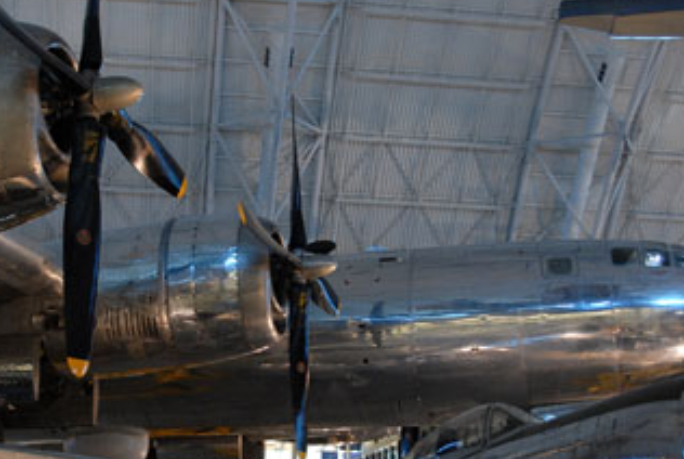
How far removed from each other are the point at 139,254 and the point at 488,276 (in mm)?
4667

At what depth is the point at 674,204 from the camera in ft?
94.0

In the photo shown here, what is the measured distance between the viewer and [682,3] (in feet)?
44.1

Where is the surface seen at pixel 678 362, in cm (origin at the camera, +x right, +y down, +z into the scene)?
(372, 148, 1101)

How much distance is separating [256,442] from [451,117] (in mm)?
14891

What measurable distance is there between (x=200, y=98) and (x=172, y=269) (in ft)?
54.3

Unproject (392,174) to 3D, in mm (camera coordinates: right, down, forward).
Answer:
(1365, -1479, 26901)

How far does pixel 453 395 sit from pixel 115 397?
384cm

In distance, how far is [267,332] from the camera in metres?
8.48

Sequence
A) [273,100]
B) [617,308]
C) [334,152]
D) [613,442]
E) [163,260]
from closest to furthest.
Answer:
[613,442], [163,260], [617,308], [273,100], [334,152]

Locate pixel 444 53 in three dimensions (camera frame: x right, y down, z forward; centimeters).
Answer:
(250, -430, 2462)

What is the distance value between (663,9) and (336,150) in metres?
13.5

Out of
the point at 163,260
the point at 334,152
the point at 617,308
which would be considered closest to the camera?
the point at 163,260

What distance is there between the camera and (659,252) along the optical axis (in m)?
11.7

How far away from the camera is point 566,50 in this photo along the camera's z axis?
24678 mm

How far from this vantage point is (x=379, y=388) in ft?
37.1

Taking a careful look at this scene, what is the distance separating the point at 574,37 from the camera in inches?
944

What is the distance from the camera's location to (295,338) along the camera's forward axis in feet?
31.2

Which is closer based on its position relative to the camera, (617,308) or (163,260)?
(163,260)

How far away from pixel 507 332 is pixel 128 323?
4713mm

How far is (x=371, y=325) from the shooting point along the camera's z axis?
11.3 meters

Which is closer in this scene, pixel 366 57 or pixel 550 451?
pixel 550 451

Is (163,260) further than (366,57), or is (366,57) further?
(366,57)
